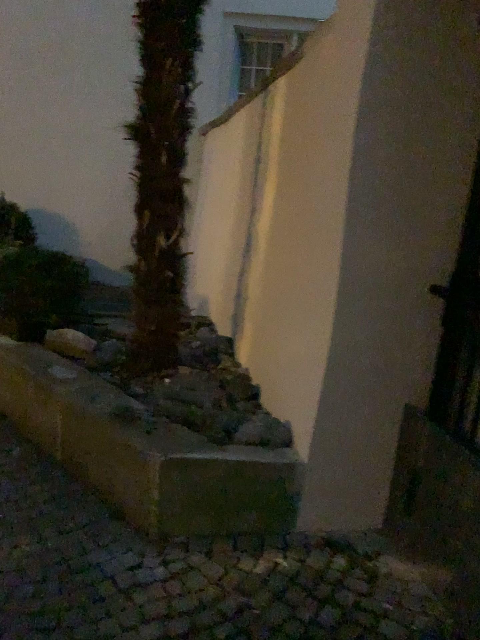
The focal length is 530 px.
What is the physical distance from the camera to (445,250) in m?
1.98

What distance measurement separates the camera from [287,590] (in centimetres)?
187

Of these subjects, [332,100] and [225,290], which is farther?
[225,290]

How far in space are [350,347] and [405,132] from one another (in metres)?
0.80

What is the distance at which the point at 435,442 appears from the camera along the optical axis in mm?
1908

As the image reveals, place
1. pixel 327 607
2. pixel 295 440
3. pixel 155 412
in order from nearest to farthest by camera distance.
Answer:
pixel 327 607 < pixel 295 440 < pixel 155 412

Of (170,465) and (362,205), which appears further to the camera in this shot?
(170,465)

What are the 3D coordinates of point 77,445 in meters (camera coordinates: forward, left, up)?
(2.69, 0.82, -0.67)

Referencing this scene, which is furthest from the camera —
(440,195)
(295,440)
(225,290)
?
(225,290)

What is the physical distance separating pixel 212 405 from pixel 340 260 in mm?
1033

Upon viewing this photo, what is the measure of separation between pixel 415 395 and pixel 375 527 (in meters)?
0.60

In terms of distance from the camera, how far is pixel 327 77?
2.20m

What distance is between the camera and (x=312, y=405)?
7.31ft

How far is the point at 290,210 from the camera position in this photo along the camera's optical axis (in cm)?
280

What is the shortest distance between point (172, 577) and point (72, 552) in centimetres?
43

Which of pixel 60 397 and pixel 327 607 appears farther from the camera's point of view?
pixel 60 397

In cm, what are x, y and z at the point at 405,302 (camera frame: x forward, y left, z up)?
(201, -63, 4)

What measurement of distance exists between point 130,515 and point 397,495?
1.14 meters

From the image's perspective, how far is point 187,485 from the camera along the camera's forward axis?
6.94 feet

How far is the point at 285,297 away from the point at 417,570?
1.34 metres

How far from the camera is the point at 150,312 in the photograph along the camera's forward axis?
3.06m

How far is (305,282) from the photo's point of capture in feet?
8.05

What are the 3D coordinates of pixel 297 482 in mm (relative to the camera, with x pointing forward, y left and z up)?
(2137, -235, -683)
